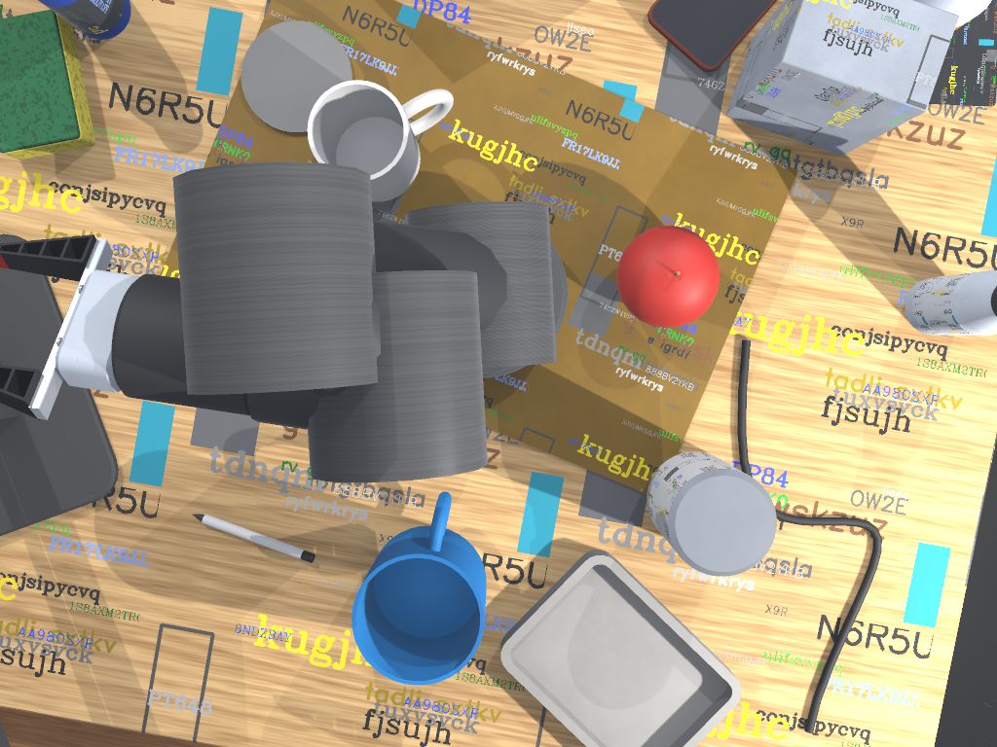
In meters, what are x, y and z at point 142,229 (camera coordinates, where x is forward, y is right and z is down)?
(0.791, -0.278, -0.113)

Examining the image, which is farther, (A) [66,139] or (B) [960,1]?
(A) [66,139]

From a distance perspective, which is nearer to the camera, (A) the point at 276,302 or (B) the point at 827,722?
(A) the point at 276,302

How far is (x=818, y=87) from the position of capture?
0.653 metres

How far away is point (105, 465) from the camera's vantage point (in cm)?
78.8

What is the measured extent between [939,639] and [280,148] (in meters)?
0.646

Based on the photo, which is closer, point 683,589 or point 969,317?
point 969,317

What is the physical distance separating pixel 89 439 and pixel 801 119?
58.8 cm

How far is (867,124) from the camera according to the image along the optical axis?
2.277 ft

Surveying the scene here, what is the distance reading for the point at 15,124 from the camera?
75.3cm

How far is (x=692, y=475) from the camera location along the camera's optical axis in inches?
27.45

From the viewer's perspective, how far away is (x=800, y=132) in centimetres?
76.3

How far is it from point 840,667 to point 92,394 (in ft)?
2.061

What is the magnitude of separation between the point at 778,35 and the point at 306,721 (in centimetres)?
61.9

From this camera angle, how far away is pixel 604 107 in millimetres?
785

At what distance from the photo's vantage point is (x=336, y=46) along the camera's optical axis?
780mm

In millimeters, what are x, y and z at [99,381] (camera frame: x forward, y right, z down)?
(539, -212, 4)
